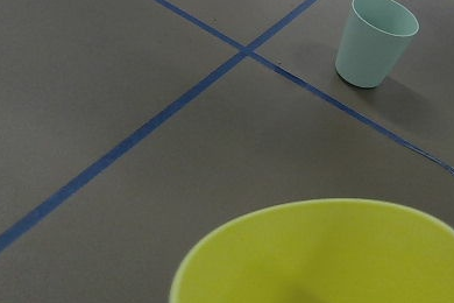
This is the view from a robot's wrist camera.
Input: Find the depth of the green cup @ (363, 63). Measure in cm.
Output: 57.9
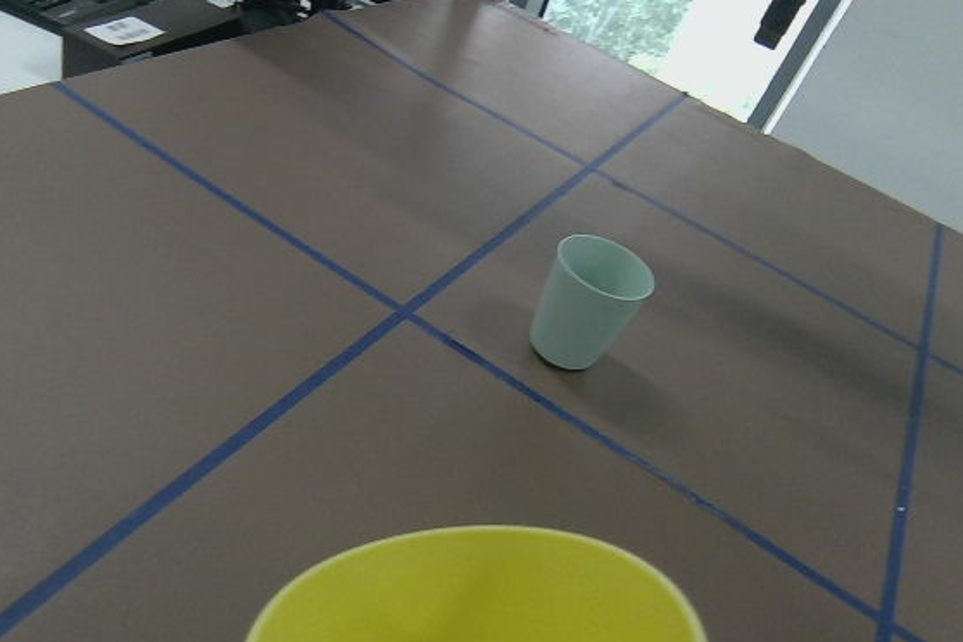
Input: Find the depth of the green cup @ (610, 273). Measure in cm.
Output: 62.6
